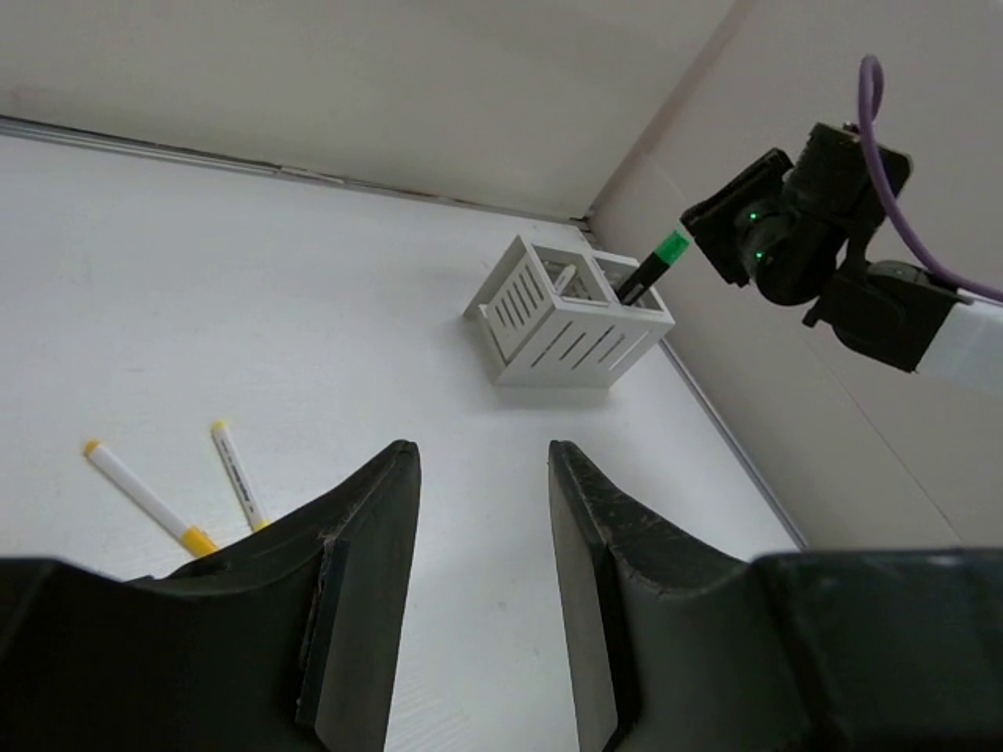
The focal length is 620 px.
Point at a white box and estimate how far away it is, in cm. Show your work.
Location: (572, 337)
Edges: (471, 303), (661, 338)
Apparent size = sqrt((661 - 471)^2 + (338 - 303)^2) = 193 px
Physical size ≈ 22.5 cm
Depth = focal length * physical size / apparent size = 620 * 22.5 / 193 = 72.3 cm
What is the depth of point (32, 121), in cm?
57.4
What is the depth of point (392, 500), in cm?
11.1
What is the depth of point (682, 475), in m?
0.76
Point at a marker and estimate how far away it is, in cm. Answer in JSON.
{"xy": [185, 533], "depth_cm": 41.3}
